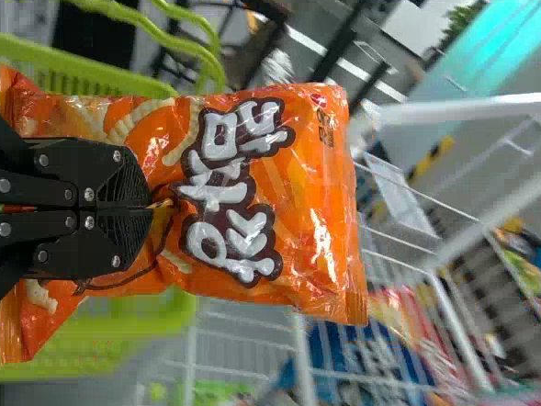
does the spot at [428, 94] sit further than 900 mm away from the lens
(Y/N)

Y

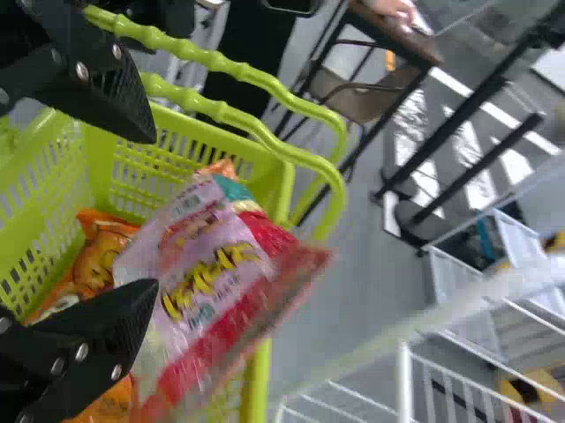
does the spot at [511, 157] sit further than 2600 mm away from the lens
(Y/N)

Y

